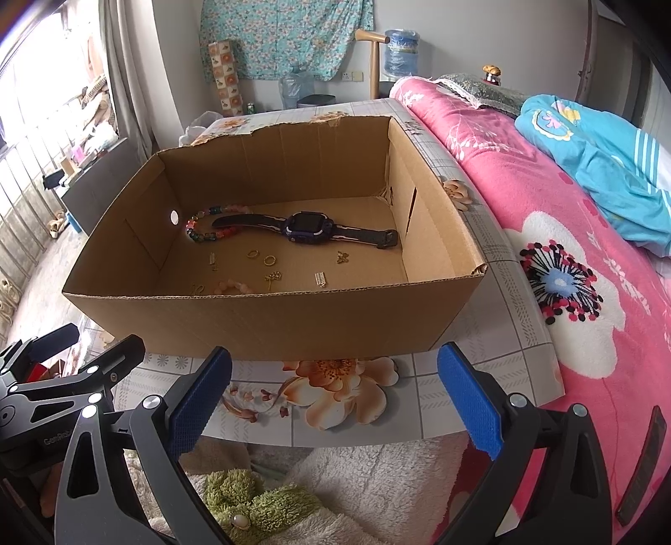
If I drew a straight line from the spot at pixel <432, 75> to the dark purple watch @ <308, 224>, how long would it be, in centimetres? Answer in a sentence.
That's roughly 212.1 cm.
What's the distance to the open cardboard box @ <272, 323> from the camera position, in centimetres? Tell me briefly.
14.3 cm, roughly.
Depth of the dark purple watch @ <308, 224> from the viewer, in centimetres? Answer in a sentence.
The dark purple watch @ <308, 224> sits about 28.3 cm away.
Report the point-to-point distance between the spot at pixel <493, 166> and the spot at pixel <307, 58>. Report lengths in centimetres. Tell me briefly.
Somewhere around 192.8 cm.
